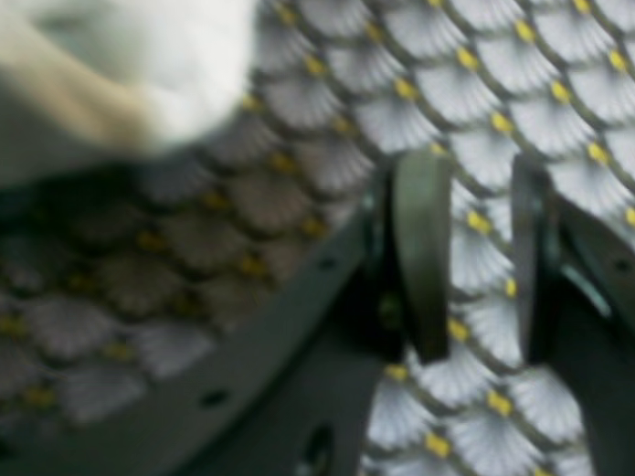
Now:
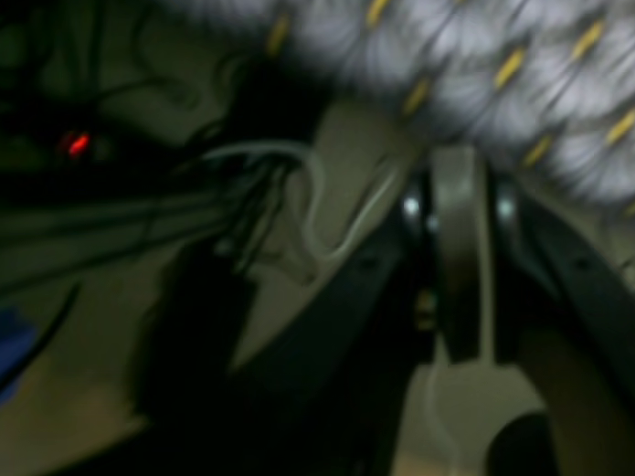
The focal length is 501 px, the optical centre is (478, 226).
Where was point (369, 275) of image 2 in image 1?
on the gripper
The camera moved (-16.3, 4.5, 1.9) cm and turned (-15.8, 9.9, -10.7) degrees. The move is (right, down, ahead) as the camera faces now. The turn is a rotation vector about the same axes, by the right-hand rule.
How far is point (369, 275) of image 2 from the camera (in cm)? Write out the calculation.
In image 1: it moves with the camera, so can't triangulate
Depth ≈ 8.1 cm
